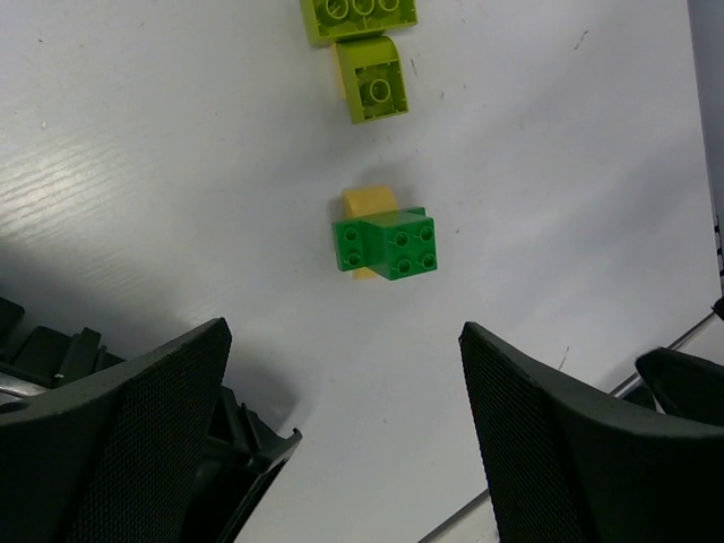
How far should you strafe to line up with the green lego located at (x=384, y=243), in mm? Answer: right: 18
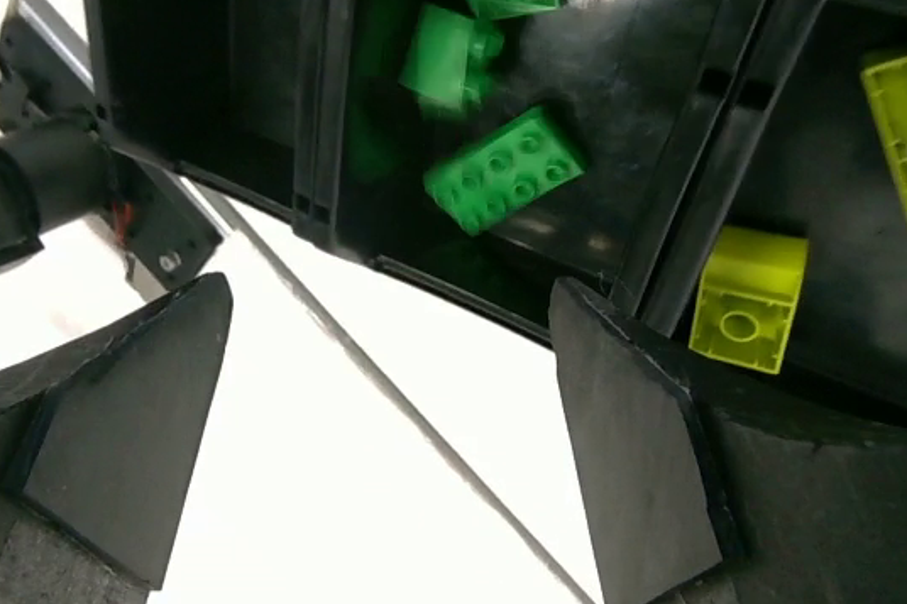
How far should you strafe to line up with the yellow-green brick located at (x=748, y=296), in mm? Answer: right: 125
